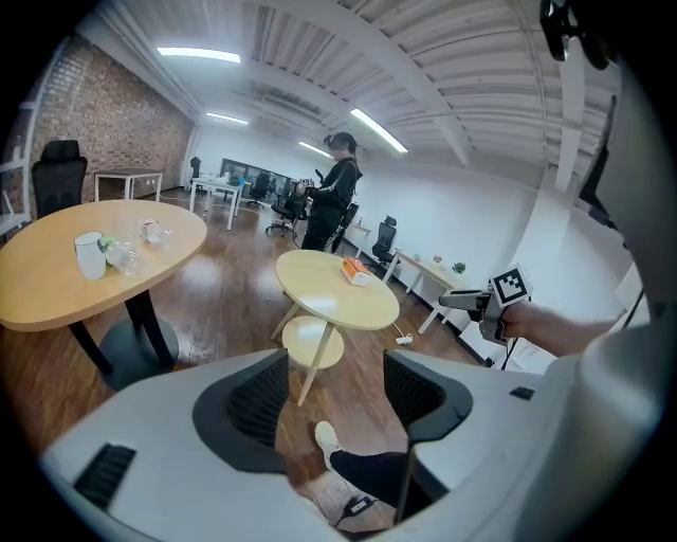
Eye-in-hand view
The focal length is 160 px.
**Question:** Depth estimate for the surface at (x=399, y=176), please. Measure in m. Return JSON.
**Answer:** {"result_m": 3.37}

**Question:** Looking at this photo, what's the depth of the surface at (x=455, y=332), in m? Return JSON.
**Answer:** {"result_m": 2.17}

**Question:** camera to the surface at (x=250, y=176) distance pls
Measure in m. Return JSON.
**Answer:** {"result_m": 4.48}

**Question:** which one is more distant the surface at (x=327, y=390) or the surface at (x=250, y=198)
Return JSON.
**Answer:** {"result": "surface at (x=250, y=198)"}

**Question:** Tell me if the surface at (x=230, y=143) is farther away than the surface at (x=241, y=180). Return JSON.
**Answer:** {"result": true}

